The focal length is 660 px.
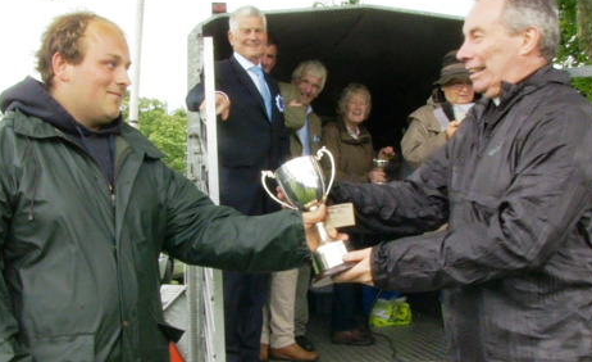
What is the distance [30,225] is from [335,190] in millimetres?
1300

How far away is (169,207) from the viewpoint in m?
2.56

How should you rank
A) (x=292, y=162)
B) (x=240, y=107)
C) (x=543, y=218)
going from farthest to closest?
(x=240, y=107), (x=292, y=162), (x=543, y=218)

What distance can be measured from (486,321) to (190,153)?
2.72m

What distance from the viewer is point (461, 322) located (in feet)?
7.40

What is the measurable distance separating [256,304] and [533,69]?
7.17 feet

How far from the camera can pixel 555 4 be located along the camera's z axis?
2329mm

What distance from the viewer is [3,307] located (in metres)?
1.99

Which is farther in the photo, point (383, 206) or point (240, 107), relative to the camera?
point (240, 107)

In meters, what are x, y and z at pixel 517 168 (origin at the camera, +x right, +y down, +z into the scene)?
(0.70, -0.04, 2.10)

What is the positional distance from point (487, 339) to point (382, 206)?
804mm

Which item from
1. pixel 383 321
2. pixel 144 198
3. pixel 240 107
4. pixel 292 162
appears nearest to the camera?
pixel 144 198

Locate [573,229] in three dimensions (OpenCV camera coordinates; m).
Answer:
(0.85, 0.15, 2.05)

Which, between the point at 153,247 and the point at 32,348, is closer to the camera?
the point at 32,348

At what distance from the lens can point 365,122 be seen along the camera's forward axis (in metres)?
6.47

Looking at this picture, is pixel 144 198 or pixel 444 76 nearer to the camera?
pixel 144 198

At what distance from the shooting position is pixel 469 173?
2323 mm

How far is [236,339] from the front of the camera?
148 inches

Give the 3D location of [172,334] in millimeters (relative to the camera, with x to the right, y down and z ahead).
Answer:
(-452, 559, 2379)

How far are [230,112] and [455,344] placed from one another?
2.08m

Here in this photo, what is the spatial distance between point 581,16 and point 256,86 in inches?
141

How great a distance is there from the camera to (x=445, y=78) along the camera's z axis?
14.2 feet

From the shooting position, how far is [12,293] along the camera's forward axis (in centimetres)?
207
